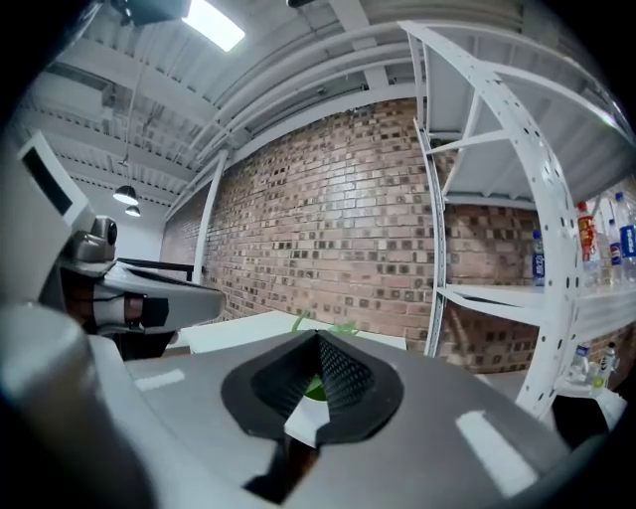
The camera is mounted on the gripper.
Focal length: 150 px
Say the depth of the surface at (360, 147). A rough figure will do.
855 mm
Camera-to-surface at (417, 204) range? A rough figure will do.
657 mm
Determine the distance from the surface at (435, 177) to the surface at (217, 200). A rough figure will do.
2333 mm
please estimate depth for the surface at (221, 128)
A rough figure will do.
1287 mm
